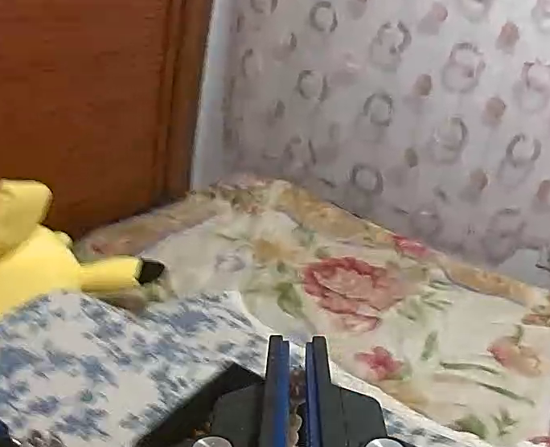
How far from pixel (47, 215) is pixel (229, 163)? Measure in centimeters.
146 cm.
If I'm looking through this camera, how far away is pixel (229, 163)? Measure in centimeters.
251 cm.
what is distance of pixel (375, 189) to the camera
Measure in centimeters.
221 cm.
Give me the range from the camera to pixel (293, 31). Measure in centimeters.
216 cm.
